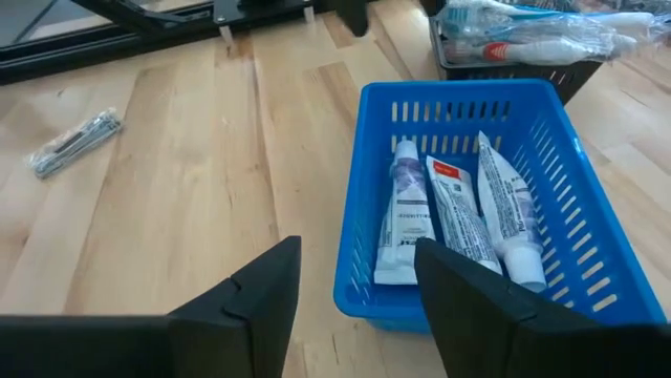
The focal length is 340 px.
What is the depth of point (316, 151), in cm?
27.2
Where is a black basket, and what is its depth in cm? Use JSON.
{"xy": [567, 77], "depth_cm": 23.3}
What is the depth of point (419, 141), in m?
0.241
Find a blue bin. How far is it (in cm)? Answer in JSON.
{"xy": [436, 113], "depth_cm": 22.8}
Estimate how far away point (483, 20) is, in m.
0.266
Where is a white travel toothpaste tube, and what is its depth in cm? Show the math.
Pixel: (406, 222)
Edge pixels: (387, 211), (430, 218)
Apparent size = √((430 − 387)² + (218 − 211)²) = 44 px
True size ≈ 2.5 cm
Depth = focal length × true size ÷ apparent size = 340 × 2.5 ÷ 44 = 19.3 cm
